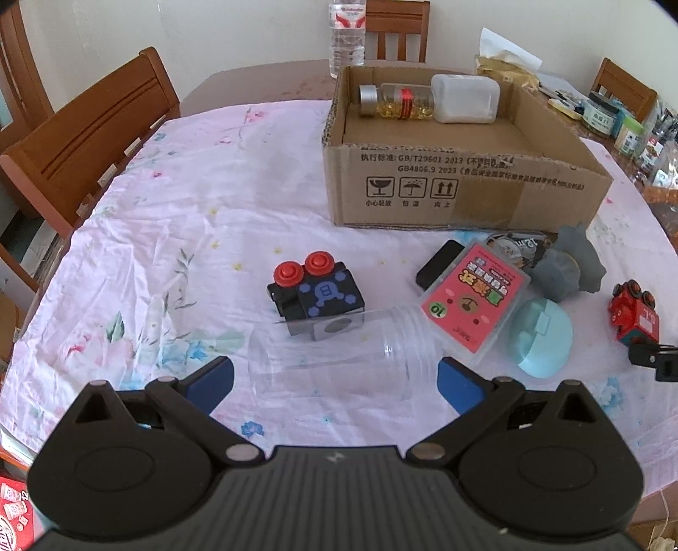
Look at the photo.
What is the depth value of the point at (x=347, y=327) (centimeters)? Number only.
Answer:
19.6
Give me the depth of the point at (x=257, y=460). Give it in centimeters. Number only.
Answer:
5.7
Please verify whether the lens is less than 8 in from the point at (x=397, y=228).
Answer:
No.
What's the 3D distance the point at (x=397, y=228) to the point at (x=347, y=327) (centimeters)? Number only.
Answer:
10.1
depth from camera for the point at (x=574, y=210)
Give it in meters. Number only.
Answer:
0.212
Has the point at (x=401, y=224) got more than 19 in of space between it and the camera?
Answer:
No.
